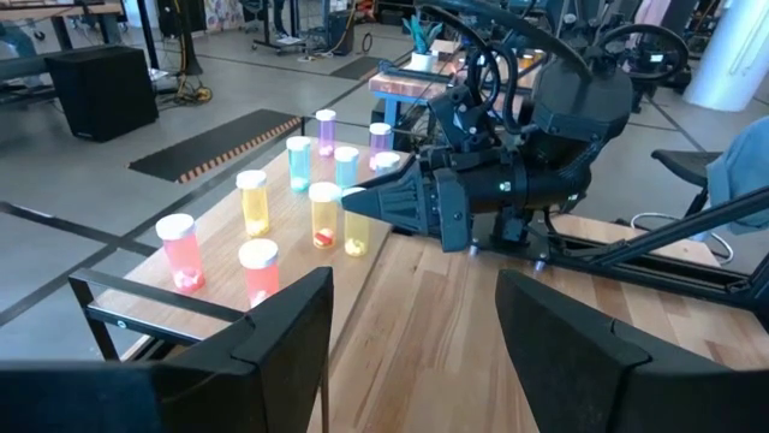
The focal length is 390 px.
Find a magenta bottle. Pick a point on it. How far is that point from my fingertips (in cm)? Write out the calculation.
Where the fingertips would meet: at (423, 287), depth ≈ 11.0 cm
Magenta bottle: at (327, 114), depth ≈ 55.4 cm
Ahead = object depth − fingertip depth = 55.4 − 11.0 = 44.4 cm
Right of the fingertips ≈ -9.5 cm
Down from the fingertips ≈ -16.8 cm
Straight-line distance = √(ahead² + right² + down²) = √(44.4² + (-9.5)² + (-16.8)²) = 48.4 cm
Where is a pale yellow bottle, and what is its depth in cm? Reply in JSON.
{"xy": [252, 178], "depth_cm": 37.1}
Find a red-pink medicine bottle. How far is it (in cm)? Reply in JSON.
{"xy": [174, 227], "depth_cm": 29.6}
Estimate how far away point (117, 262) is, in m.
1.798
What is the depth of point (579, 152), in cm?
32.0
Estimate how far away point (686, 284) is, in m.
0.589
